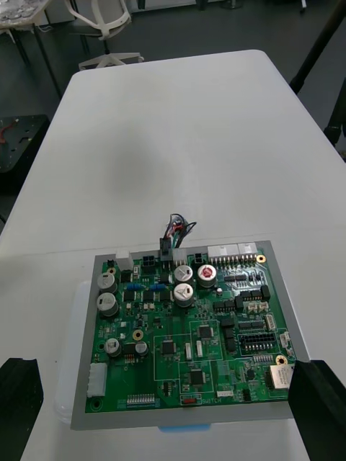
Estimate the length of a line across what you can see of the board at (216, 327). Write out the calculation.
Physical size ≈ 17.1 cm
Edge pixels: (94, 337), (284, 323)
Size in pixels = √((284 − 94)² + (337 − 323)²) = 191 px
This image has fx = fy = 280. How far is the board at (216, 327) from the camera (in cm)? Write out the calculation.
Distance = focal length × physical size / size in pixels = 280 × 17.1 / 191 = 25.1 cm
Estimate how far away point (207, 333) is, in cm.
24.9
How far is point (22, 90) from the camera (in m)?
2.941
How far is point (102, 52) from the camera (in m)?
3.416
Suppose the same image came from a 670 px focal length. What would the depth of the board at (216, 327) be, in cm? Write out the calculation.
Distance = focal length × physical size / size in pixels = 670 × 17.1 / 191 = 60.0 cm
